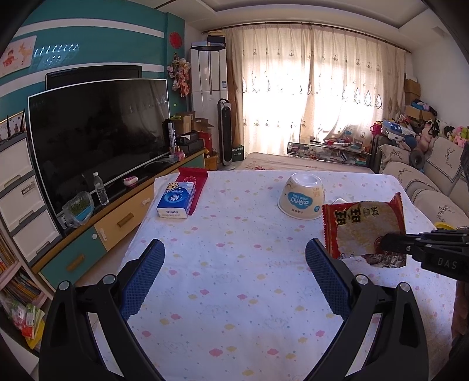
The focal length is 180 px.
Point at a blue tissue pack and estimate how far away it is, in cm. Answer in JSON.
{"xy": [176, 199], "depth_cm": 29.7}
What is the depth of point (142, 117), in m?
1.45
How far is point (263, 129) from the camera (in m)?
2.66
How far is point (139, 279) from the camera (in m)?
0.07
